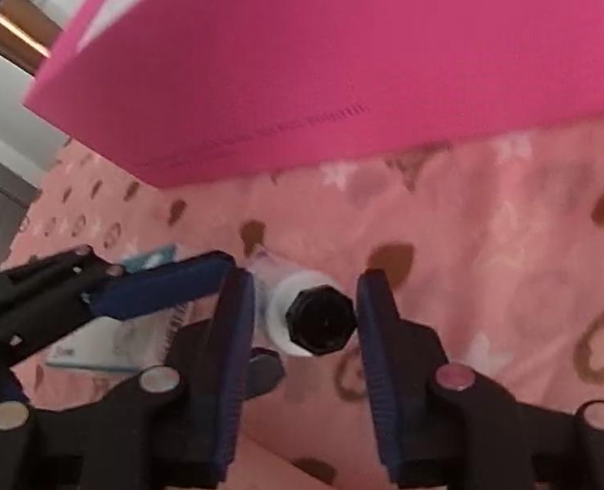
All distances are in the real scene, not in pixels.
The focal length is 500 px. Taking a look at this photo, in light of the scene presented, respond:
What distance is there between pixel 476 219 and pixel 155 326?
14.2 centimetres

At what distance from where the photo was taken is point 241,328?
0.328 ft

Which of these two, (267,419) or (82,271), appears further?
(82,271)

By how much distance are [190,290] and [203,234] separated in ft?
0.214

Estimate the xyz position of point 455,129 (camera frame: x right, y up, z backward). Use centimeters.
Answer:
(5.2, 3.8, -16.1)

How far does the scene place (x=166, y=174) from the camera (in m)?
0.285

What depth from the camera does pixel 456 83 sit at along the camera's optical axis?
138mm

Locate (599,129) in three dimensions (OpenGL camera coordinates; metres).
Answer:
(0.090, 0.031, -0.129)

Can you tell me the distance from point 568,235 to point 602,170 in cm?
2.2

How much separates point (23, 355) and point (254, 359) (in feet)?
0.332

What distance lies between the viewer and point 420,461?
2.79 inches

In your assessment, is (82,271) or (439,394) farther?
(82,271)

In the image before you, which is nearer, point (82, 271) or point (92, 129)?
point (82, 271)

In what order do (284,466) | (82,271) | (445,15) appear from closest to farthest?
1. (445,15)
2. (284,466)
3. (82,271)

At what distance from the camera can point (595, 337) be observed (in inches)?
4.21

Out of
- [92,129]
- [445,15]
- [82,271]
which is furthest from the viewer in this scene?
[92,129]

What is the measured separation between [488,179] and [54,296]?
0.544 feet

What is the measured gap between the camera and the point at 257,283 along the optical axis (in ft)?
0.419

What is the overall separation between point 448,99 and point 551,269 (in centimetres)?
6.2

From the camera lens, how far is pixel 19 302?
0.605 ft

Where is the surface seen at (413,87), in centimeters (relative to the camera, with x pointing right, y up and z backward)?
(3.5, 4.8, -14.6)

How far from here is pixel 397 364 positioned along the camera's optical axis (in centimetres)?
8.7

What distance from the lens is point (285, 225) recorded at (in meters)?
0.212
